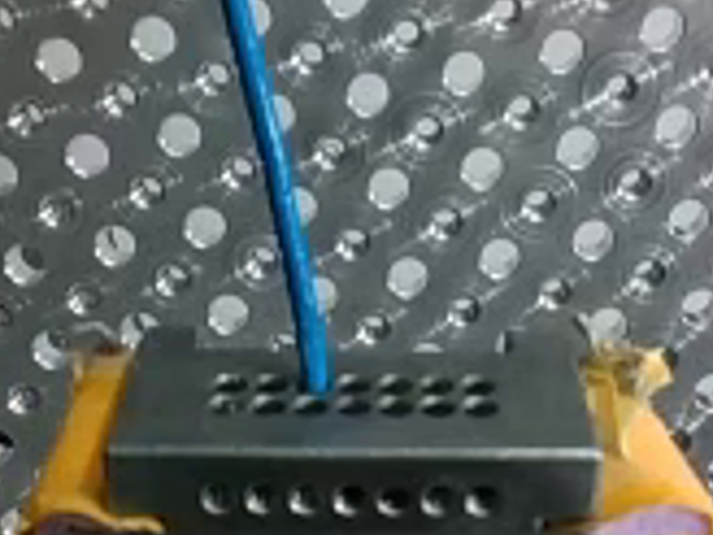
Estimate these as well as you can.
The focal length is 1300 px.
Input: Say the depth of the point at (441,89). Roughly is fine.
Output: 30 cm
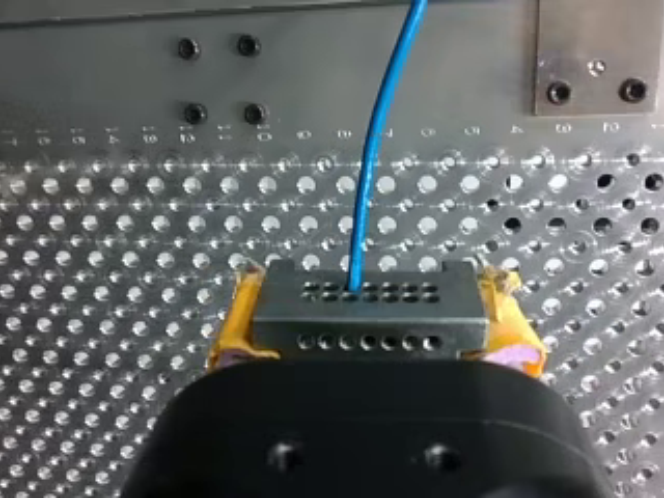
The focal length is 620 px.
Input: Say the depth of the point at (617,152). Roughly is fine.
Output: 27 cm
